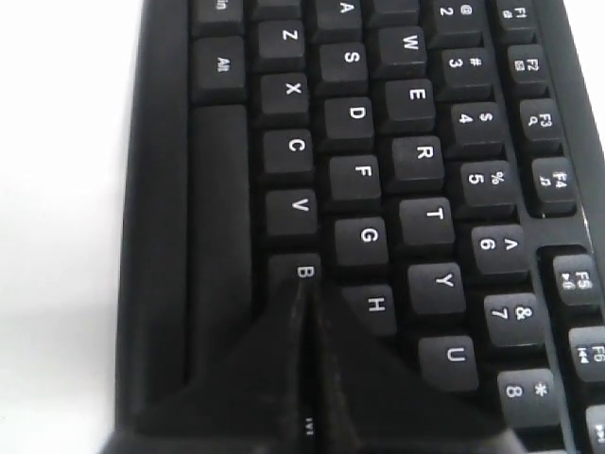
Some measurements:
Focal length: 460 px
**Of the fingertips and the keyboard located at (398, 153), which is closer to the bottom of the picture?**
the fingertips

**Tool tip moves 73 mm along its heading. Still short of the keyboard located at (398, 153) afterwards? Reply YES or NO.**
NO

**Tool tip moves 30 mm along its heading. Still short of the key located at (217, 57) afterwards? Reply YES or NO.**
YES

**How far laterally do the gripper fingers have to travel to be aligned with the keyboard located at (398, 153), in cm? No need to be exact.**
right: 3

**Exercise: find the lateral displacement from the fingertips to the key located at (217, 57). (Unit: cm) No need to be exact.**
left: 3

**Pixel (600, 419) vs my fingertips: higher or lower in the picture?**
lower

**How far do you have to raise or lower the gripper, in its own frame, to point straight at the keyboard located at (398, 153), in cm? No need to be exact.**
up: 4

